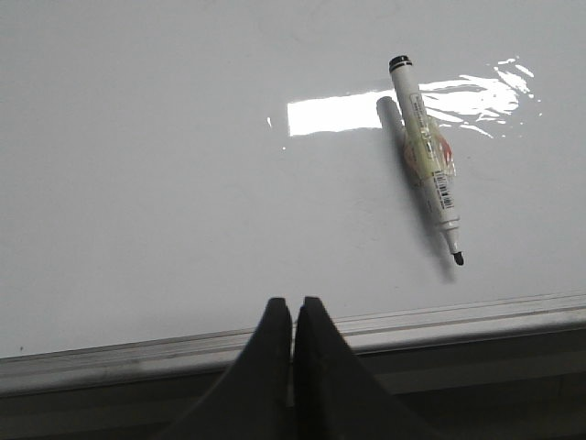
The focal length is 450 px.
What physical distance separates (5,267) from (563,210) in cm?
35.3

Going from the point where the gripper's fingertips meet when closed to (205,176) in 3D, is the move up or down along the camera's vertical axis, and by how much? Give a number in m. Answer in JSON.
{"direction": "up", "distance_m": 0.050}

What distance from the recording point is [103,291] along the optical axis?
276 mm

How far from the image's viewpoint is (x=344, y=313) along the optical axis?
273mm

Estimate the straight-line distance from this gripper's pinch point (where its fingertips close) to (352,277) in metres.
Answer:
0.168

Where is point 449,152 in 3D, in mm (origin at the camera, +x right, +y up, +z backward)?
(102, 32, -297)

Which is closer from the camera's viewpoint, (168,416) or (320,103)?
(168,416)

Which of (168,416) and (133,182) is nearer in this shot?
(168,416)

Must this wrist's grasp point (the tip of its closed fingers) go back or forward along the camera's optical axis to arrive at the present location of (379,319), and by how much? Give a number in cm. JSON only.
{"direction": "forward", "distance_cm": 15.5}

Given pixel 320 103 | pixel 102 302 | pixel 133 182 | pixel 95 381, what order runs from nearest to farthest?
pixel 95 381, pixel 102 302, pixel 133 182, pixel 320 103

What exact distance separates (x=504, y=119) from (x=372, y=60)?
10.0 cm

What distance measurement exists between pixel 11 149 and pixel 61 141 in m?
0.033

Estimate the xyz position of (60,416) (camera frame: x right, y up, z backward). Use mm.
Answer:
(-133, -122, -259)

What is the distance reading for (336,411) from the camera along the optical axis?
0.067 meters

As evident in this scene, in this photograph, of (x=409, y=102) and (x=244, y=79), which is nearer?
(x=409, y=102)

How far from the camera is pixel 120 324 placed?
0.887ft

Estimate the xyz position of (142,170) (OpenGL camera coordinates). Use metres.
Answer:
(-0.100, 0.020, -0.301)

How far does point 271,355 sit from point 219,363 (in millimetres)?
190

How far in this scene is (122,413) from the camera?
26.2 centimetres

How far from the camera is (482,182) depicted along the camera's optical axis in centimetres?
30.0

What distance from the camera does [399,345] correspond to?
265mm

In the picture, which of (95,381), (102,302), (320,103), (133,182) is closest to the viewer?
(95,381)

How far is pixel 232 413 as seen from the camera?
0.213 ft

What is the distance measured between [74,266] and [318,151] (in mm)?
171

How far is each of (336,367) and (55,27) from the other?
0.349 m

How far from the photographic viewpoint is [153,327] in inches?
10.63

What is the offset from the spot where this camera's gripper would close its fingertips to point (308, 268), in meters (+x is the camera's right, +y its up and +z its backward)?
(0.009, -0.008, -0.165)
